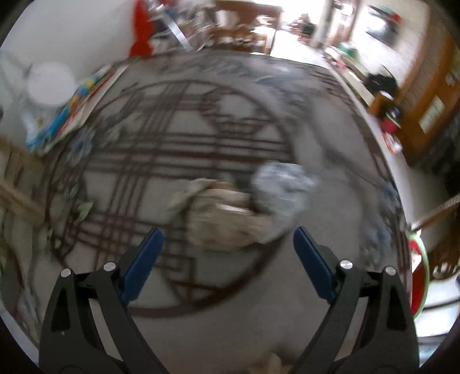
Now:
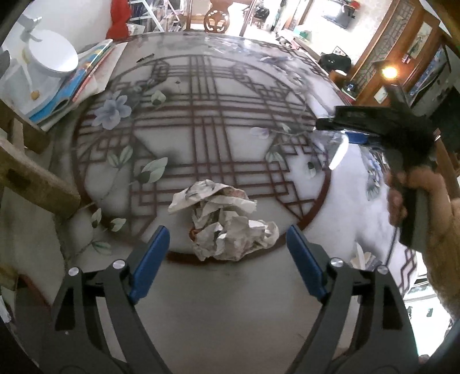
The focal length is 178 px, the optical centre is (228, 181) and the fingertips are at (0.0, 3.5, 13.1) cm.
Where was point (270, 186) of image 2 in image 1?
[163, 256]
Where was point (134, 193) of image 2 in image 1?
[68, 225]
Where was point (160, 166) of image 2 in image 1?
[87, 209]
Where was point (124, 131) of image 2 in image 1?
[79, 170]
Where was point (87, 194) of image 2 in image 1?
[49, 216]
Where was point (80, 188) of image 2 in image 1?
[46, 210]
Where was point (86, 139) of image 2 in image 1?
[59, 170]
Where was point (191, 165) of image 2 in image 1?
[104, 214]
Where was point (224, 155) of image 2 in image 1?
[131, 211]
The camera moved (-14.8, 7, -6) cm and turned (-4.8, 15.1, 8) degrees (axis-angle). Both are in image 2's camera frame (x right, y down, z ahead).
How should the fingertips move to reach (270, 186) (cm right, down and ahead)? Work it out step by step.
In image 1: (163, 256)
Lens distortion: large, but it mostly cancels out here
Corrected for the turn = (163, 256) rotated by (4.8, -15.1, -8) degrees = (119, 260)
Disparity in x = 119 − 270 = -151 px
Pixels from centre = 119 − 228 = -109 px
Depth = (focal length × move right − pixels from centre × move ahead) ÷ disparity = (178 × (-14.8) − (-109) × (-6)) ÷ (-151) = (-2634.4 − 654) ÷ (-151) = -3288.4 ÷ (-151) = 21.8 cm
Right of the camera ≈ 5.3 cm
Down from the camera ≈ 0.6 cm
Offset = (right, down, depth) − fingertips = (5.3, 0.6, 21.8) − (0.0, 3.5, 13.1) = (5.3, -2.9, 8.7) cm
Between the fingers? no
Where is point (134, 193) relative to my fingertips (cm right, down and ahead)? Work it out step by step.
In image 1: (68, 225)
Lens distortion: too large to triangulate
Depth ≈ 16.8 cm
Right of the camera ≈ -9.8 cm
Down from the camera ≈ 1.2 cm
Offset = (right, down, depth) − fingertips = (-9.8, 1.2, 16.8) − (0.0, 3.5, 13.1) = (-9.8, -2.3, 3.7) cm
Between the fingers? no
